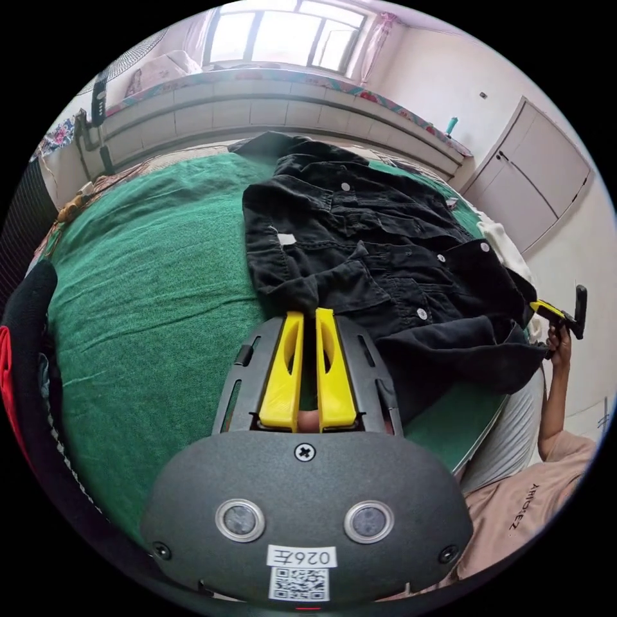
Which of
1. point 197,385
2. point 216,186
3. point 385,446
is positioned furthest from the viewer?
point 216,186

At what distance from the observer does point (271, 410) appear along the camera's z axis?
0.064 m

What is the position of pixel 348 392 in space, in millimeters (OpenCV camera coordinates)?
(16, 33, 72)

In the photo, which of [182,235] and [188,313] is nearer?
[188,313]

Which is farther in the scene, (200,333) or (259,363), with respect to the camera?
(200,333)

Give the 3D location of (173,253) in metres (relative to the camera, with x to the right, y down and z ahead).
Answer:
(-0.166, -0.074, 0.174)

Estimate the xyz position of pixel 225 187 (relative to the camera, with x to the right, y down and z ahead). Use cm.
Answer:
(-14.7, -22.0, 24.7)

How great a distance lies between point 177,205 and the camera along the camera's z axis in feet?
0.722

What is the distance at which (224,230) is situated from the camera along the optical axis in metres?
0.200

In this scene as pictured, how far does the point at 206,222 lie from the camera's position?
20.3cm

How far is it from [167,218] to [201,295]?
17.5 cm

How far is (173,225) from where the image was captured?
0.638 feet

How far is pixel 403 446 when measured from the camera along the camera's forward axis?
4.6 cm

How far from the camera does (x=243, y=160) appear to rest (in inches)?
10.59

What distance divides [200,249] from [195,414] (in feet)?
0.573

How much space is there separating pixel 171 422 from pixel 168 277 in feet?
0.486

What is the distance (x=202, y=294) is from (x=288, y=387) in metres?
0.142

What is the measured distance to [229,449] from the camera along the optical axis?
45mm

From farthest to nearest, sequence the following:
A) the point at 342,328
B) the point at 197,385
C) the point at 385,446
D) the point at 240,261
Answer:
the point at 240,261 → the point at 197,385 → the point at 342,328 → the point at 385,446

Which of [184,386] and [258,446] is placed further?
[184,386]

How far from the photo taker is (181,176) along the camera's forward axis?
22.8cm

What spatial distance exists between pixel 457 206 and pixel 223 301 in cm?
84.6

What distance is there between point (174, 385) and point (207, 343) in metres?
0.050
